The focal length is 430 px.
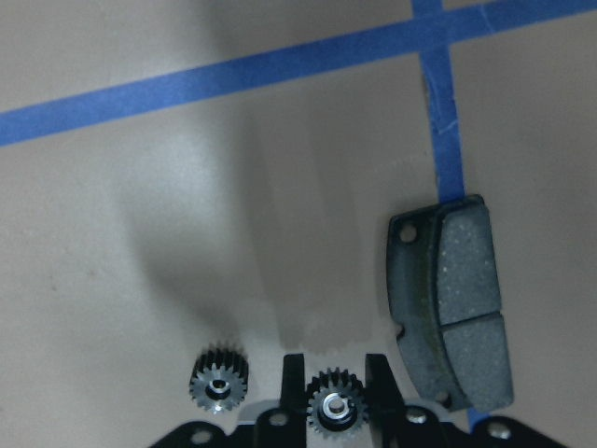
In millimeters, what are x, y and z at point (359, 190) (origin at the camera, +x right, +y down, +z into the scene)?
(21, -13, 156)

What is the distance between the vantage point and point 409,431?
0.350 feet

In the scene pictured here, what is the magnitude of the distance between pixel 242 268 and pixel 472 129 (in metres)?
0.096

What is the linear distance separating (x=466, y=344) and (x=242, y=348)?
0.286 ft

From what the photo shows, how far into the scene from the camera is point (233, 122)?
145 millimetres

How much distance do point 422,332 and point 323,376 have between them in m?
0.049

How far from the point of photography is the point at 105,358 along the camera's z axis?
0.539 ft

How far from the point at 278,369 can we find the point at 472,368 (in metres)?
0.077

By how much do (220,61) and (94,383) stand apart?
0.422ft

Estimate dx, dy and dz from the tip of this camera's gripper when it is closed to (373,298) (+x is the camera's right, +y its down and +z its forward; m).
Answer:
(0.016, -0.029, 0.008)

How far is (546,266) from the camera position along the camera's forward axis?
0.562 feet

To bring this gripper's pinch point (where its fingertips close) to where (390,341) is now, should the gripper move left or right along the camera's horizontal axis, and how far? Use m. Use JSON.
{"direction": "right", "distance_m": 0.023}

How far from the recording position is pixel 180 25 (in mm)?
136

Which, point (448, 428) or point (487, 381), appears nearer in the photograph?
point (448, 428)

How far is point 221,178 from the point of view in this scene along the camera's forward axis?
150mm

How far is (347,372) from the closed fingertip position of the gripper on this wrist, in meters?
0.020

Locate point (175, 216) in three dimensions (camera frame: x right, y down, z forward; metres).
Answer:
(-0.044, -0.003, 0.152)

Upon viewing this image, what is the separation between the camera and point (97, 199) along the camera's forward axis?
148 millimetres

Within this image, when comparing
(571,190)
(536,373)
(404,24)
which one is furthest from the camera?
(536,373)

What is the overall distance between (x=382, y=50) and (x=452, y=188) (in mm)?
55

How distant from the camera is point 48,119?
140 millimetres

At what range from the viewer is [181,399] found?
172mm

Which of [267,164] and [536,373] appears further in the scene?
[536,373]

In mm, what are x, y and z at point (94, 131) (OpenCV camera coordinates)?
(-68, -31, 142)

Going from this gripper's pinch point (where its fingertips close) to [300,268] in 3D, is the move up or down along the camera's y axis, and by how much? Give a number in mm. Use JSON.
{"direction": "up", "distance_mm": 42}

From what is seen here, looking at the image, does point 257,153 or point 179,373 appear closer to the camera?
point 257,153

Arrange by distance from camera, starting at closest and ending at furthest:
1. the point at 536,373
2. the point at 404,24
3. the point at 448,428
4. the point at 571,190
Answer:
the point at 448,428, the point at 404,24, the point at 571,190, the point at 536,373
